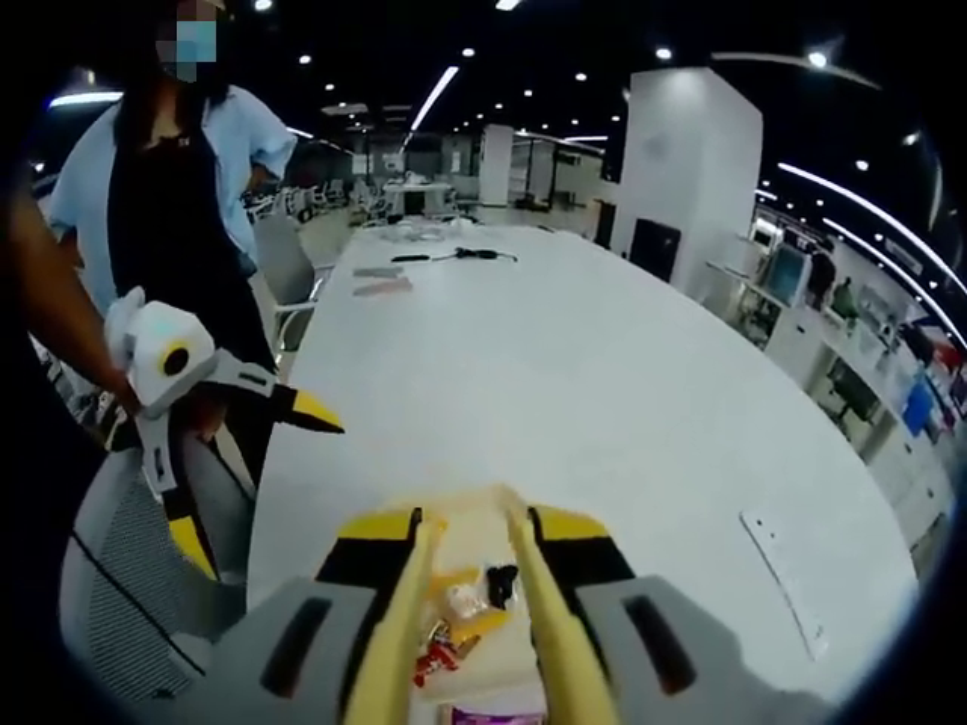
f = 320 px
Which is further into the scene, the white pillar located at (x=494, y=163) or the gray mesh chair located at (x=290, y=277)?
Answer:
the white pillar
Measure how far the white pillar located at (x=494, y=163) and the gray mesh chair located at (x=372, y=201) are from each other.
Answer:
2.61 m
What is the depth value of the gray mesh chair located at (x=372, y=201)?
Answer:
4.95 m
